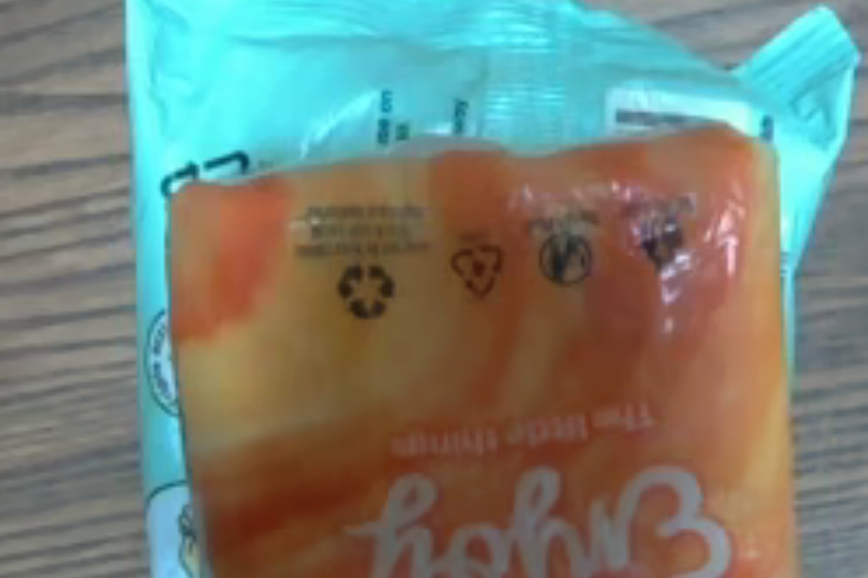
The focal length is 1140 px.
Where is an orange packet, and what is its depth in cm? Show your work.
Pixel: (481, 320)
Endpoints: (201, 541), (789, 507)
Span in pixels = sqrt((789 - 201)^2 + (541 - 507)^2) = 589 px
Real span ≈ 5.1 cm
Distance from the camera = focal length * real span / span in pixels = 1140 * 5.1 / 589 = 9.9 cm
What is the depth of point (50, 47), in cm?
21.8
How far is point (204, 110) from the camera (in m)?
0.118
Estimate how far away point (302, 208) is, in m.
0.093
